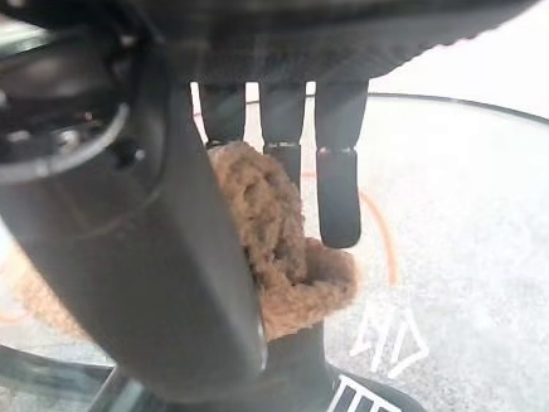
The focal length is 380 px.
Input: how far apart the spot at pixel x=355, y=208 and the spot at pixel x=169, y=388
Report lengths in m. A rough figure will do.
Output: 0.08 meters
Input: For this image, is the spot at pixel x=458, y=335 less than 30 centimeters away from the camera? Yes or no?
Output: yes
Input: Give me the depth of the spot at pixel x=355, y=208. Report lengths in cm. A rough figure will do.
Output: 13 centimeters
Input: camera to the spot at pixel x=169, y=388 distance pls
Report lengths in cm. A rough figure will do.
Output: 8 centimeters
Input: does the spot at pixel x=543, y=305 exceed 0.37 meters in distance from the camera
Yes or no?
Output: no
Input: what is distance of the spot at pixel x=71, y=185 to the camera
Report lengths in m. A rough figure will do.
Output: 0.05 meters
